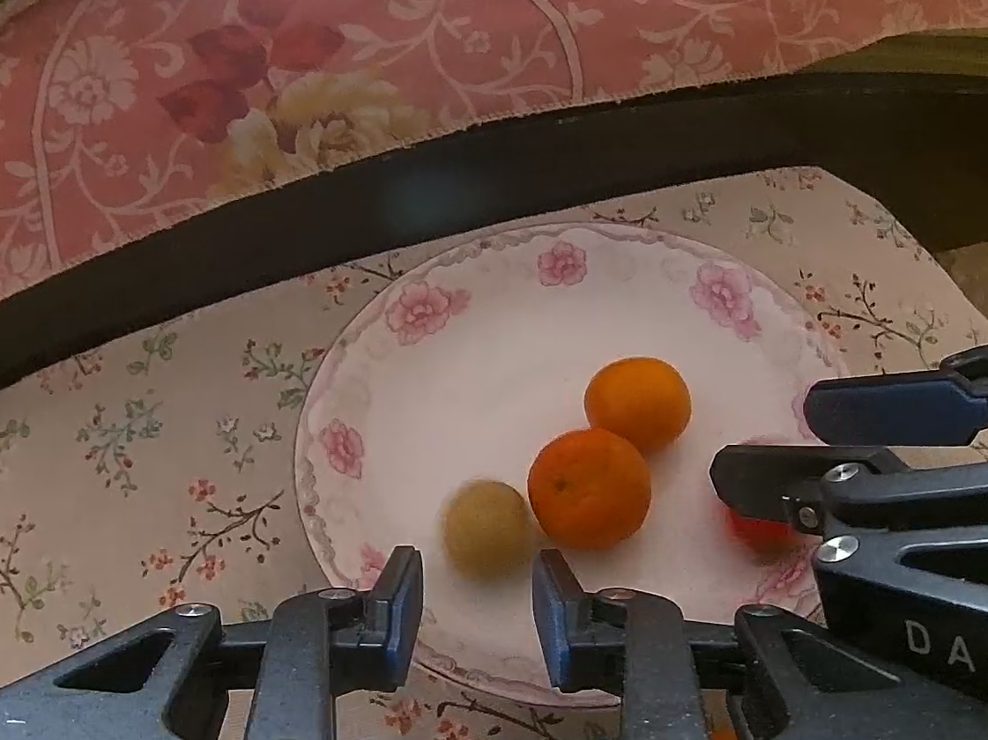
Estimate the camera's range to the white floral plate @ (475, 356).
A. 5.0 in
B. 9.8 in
B
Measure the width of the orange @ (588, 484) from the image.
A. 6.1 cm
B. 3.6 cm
B
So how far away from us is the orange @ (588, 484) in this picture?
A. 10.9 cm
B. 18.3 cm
B
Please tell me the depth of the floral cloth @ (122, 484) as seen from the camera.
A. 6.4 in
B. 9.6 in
B
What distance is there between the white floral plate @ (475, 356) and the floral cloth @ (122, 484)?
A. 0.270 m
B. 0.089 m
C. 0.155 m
C
